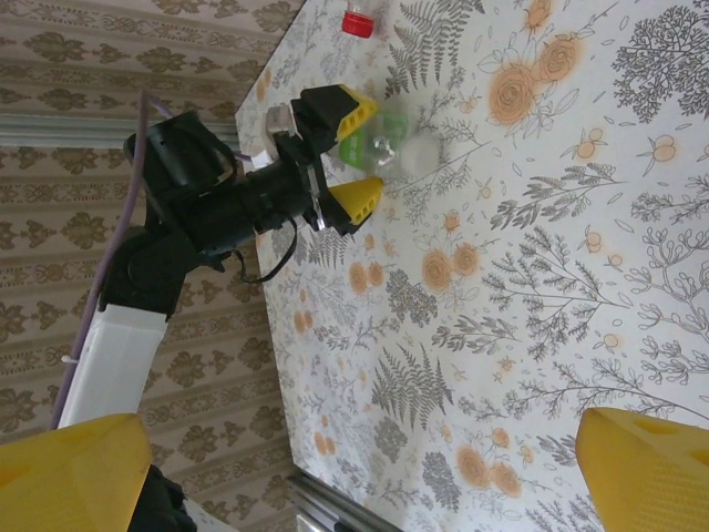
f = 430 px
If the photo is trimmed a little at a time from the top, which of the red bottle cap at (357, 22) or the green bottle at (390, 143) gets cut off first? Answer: the red bottle cap
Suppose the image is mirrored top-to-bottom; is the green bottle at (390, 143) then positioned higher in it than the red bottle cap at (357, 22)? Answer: yes
